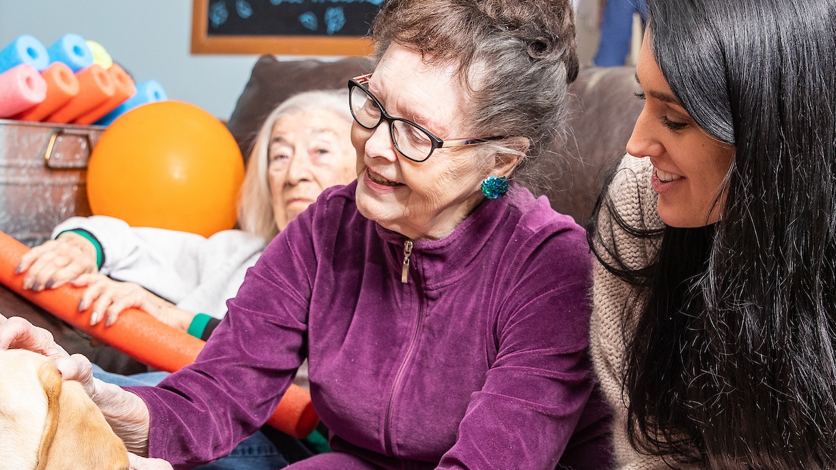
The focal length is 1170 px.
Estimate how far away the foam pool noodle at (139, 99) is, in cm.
245.1
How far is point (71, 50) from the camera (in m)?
2.283
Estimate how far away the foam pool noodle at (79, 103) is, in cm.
219.7
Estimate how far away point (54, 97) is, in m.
2.133
